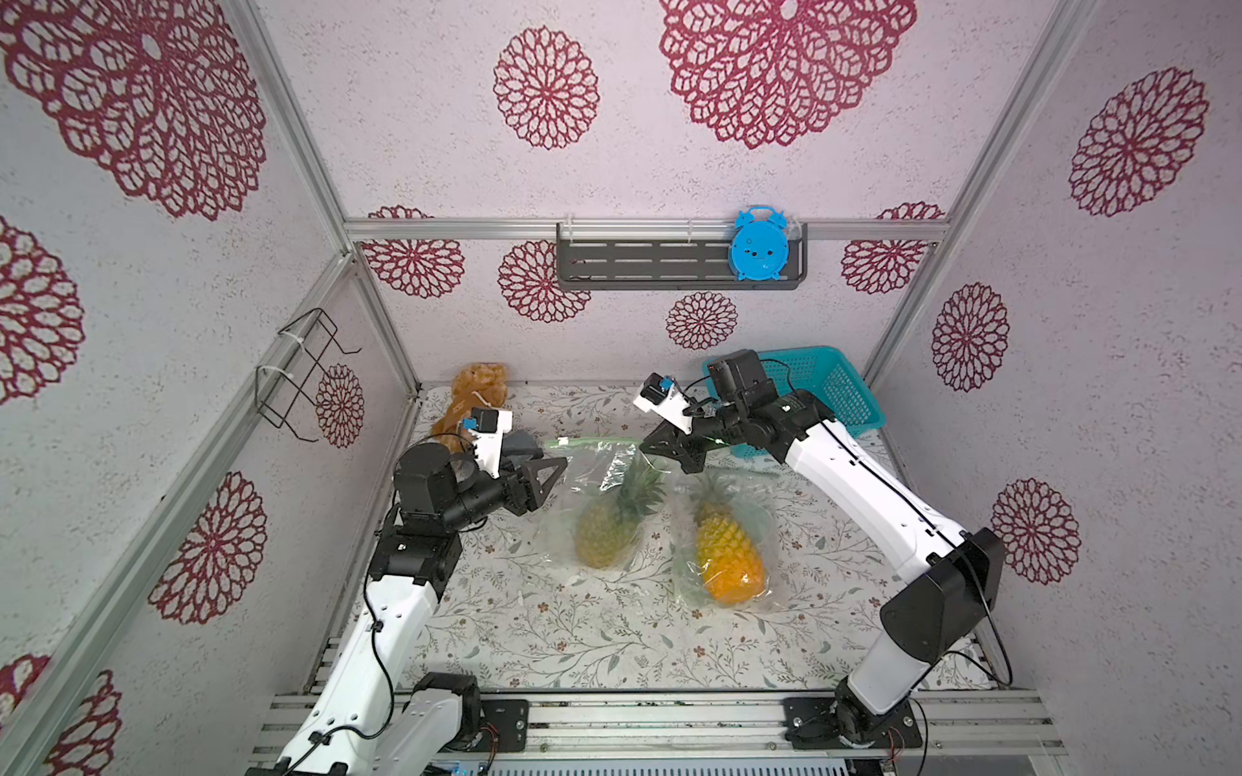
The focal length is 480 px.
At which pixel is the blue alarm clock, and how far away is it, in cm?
(759, 247), 90.2 cm
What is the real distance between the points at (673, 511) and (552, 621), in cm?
32.0
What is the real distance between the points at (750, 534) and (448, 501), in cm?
54.3
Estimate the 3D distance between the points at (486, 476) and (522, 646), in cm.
36.6
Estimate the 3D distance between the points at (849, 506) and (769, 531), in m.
0.46
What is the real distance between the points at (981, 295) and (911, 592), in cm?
72.0
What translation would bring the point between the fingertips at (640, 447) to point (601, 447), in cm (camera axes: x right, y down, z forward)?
-5.9, 0.0, -2.3
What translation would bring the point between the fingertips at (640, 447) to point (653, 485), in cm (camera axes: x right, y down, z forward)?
2.3, 6.6, 4.4
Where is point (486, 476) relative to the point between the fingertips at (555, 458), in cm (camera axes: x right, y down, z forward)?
-8.1, 2.0, -7.8
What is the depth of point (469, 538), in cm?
96.4
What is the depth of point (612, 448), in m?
0.74
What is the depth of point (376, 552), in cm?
55.3
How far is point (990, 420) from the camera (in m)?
0.88
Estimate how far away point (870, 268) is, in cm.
104.0
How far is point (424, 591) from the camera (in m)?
0.51
